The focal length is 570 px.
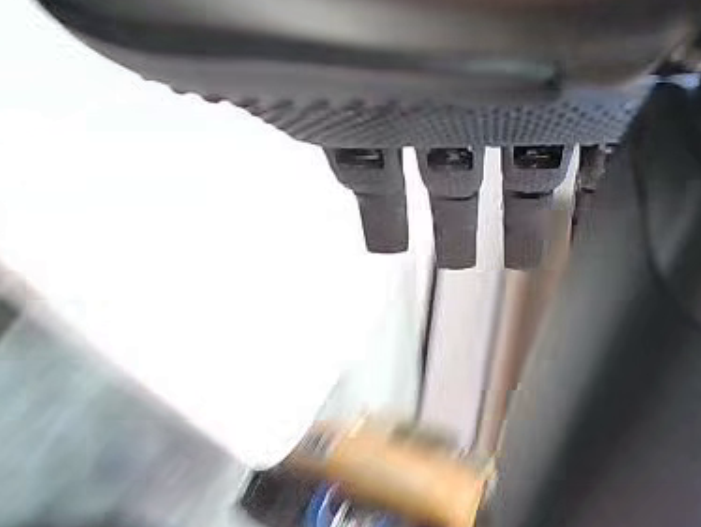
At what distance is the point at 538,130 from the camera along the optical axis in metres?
0.08

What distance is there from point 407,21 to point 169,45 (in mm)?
25

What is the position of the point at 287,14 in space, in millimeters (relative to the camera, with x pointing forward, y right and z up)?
(58, -5, 24)

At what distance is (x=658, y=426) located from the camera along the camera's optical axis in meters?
0.05

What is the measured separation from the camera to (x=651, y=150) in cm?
5.3

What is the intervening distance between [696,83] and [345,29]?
3.5 centimetres

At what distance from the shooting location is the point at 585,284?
0.202ft

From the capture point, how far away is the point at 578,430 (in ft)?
0.20

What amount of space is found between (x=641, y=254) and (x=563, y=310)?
0.054 ft

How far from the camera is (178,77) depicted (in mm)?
70

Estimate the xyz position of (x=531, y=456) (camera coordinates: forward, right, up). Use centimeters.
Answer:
(7.3, 2.4, -2.6)

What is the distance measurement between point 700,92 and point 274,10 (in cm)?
4.2

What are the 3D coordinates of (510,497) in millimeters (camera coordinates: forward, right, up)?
(80, 24, -35)

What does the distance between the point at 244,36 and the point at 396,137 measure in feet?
0.11

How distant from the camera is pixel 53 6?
2.55 inches

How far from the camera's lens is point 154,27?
6.3 cm

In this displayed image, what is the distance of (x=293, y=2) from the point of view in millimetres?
57
